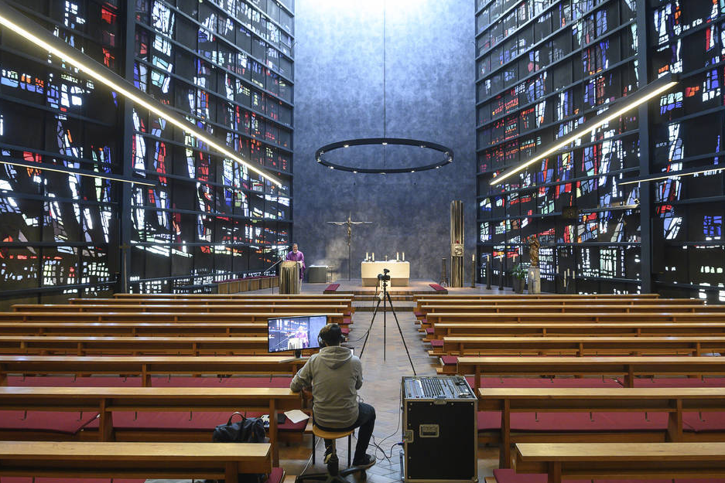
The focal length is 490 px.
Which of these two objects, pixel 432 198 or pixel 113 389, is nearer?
pixel 113 389

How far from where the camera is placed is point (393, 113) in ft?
56.4

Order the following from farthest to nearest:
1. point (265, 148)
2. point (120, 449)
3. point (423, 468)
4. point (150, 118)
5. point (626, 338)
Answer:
point (265, 148), point (150, 118), point (626, 338), point (423, 468), point (120, 449)

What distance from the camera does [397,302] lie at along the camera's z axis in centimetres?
1148

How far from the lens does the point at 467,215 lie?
16.7 m

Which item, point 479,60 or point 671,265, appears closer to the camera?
point 671,265

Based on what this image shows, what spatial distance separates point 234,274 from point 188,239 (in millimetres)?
2125

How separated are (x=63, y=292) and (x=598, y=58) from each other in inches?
491

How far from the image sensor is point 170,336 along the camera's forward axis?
4.98 meters

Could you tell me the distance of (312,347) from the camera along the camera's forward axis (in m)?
3.46

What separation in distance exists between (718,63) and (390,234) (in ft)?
35.5

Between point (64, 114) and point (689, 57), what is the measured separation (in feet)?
38.9

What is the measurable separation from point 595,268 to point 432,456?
10.2 m

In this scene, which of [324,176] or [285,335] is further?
[324,176]

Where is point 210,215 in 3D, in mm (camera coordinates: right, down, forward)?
(-4023, -690, 12981)

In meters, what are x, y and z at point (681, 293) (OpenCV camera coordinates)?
(6.16, 1.00, 9.19)

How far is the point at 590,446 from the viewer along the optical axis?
1969 mm

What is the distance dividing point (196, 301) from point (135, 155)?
4.86 m

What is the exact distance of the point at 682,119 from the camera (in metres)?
8.97

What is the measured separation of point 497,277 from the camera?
1528 cm

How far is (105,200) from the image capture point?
9.98 meters

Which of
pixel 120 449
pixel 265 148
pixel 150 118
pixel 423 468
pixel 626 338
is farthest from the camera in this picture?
pixel 265 148

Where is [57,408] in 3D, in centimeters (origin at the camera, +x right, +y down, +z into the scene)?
(-186, 102, 308)
